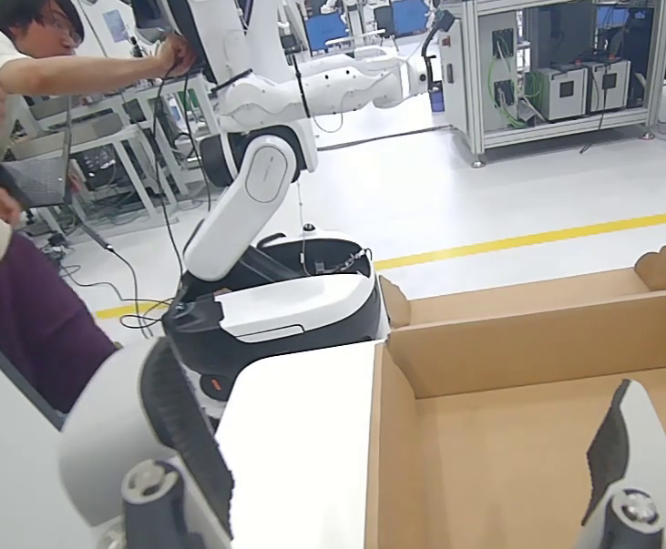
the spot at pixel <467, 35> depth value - 2.7m
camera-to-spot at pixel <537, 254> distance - 1.9m
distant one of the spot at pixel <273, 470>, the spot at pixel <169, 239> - The spot at pixel <169, 239>
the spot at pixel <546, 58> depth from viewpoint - 3.0m
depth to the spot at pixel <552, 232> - 2.0m
